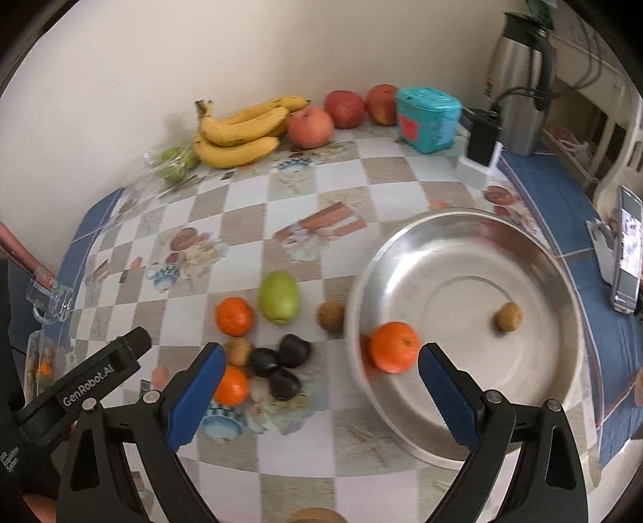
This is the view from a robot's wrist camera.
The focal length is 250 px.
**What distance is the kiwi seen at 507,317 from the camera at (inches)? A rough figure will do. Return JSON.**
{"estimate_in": 7}

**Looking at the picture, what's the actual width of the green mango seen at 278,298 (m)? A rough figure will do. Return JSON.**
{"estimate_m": 0.04}

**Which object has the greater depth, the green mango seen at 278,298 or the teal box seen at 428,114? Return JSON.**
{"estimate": "teal box"}

